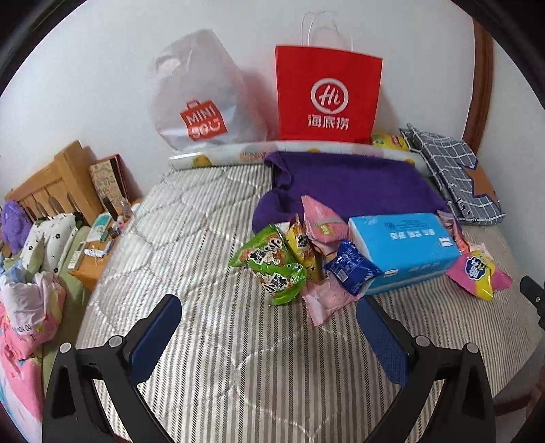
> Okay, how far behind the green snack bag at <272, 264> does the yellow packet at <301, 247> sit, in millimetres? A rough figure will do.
40 mm.
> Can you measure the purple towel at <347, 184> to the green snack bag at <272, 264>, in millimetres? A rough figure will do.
277 mm.
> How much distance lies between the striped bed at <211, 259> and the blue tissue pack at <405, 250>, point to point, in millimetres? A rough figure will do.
246 mm.
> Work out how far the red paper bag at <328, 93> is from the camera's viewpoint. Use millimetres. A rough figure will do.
363 mm.
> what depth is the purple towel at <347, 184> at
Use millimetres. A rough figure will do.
384 mm.
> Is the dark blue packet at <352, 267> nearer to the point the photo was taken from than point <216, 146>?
Yes.
